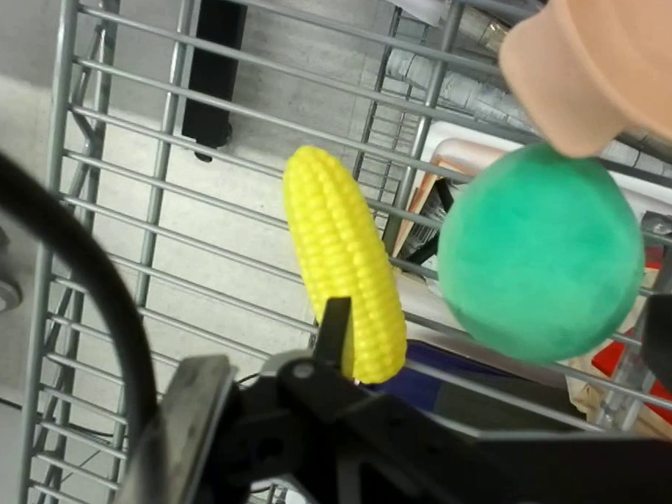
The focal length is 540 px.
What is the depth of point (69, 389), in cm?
28.6
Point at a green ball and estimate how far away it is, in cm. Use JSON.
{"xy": [540, 255], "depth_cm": 16.2}
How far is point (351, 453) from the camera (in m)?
0.095
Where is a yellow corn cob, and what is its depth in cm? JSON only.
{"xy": [344, 268], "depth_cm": 19.4}
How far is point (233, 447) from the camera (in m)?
0.093
